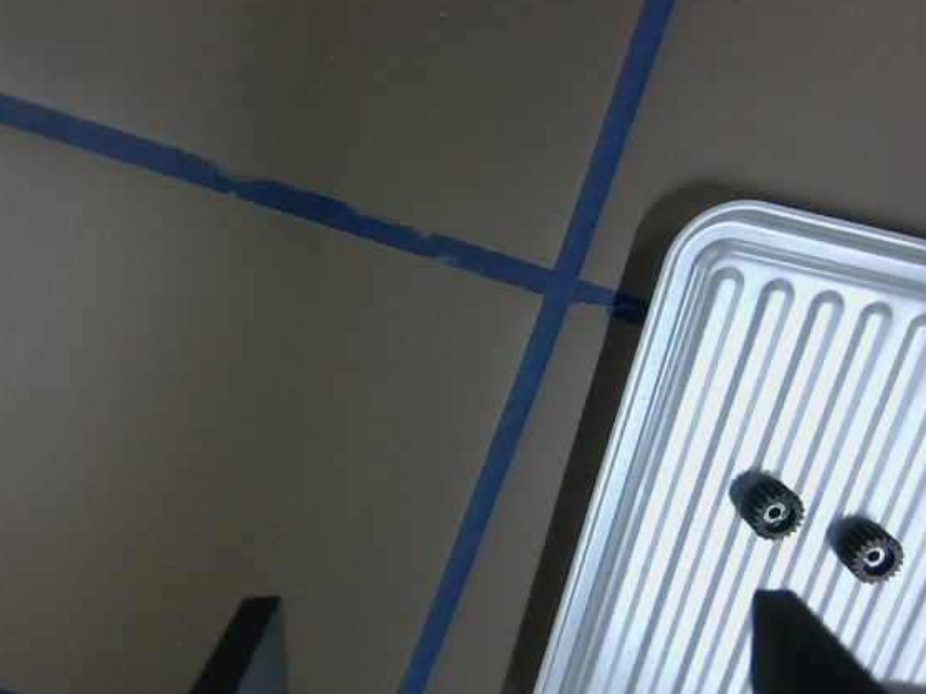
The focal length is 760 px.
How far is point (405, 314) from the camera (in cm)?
28.6
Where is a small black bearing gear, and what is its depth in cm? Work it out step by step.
Location: (771, 508)
Opposite edges: (739, 477), (793, 531)
Size in pixels = sqrt((793 - 739)**2 + (531 - 477)**2) = 76 px
True size ~ 2.9 cm
Distance = focal length * true size / size in pixels = 760 * 2.9 / 76 = 29.0 cm
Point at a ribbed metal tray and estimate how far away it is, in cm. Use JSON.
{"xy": [811, 349], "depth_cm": 29.3}
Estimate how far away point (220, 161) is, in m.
0.269
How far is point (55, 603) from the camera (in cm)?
31.2
